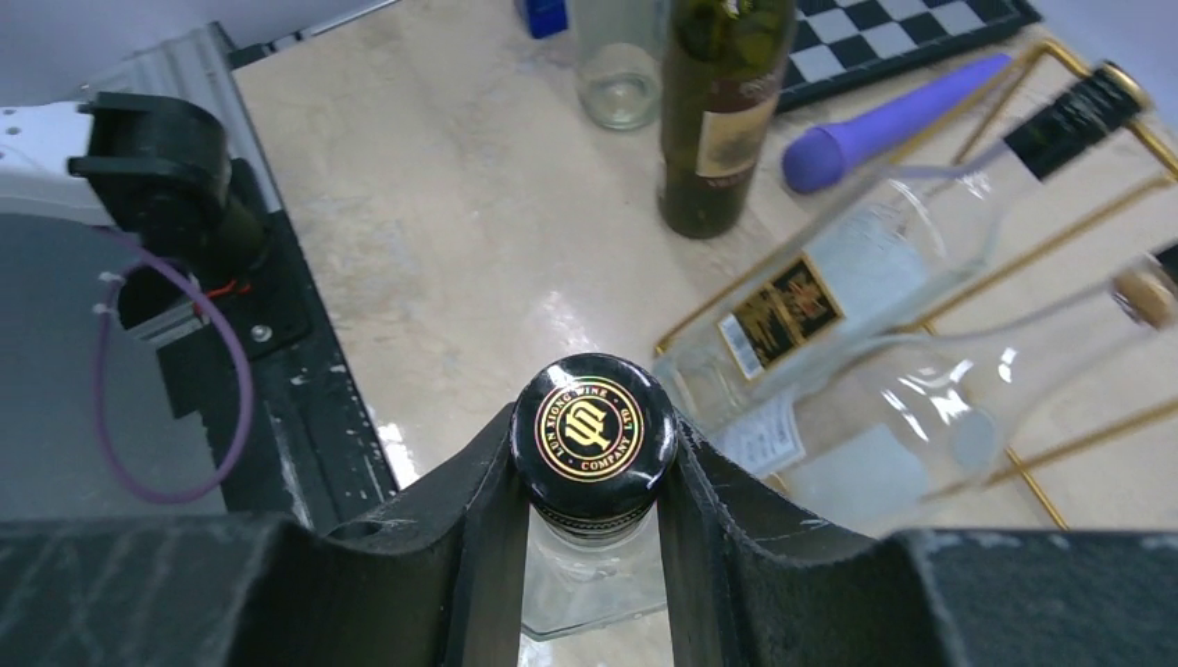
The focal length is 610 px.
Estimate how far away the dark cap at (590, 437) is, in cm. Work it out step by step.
Real size ≈ 3.1 cm
Endpoints: (551, 523), (626, 362)
Size in the image = √((626 - 551)² + (523 - 362)²) = 178 px
Distance from the camera = focal length · real size / size in the image = 610 · 3.1 / 178 = 10.6 cm
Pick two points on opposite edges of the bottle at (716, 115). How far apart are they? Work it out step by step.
Real size ≈ 6.6 cm
Endpoints: (663, 108), (769, 122)
Size in the image = √((769 - 663)² + (122 - 108)²) = 107 px
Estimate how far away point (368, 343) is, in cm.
47.0
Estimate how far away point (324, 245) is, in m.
0.51
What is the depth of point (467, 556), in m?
0.08
